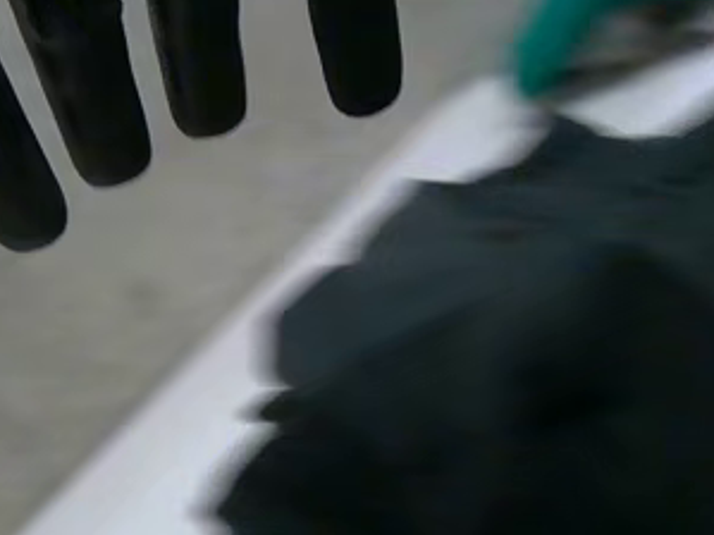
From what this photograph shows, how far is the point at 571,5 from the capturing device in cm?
66.7

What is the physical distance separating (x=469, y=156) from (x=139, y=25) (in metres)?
0.32

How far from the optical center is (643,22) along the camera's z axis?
0.65 m

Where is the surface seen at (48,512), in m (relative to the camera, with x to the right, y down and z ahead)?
(-0.247, 0.196, 0.733)

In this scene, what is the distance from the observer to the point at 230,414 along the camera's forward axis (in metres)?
0.63

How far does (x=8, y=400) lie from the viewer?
753 millimetres

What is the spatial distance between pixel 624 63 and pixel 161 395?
45.9 cm

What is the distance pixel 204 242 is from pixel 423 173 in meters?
0.21

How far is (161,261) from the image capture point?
850 mm

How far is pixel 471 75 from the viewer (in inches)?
43.78

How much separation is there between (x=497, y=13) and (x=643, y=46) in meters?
0.52

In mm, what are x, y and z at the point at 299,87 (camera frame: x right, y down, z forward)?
(-57, -177, 970)

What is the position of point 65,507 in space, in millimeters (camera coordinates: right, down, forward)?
(-228, 187, 715)

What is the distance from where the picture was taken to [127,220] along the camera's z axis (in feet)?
2.75

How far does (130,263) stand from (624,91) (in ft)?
1.43

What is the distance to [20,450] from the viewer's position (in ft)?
2.46

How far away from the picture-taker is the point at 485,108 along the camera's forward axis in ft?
2.98
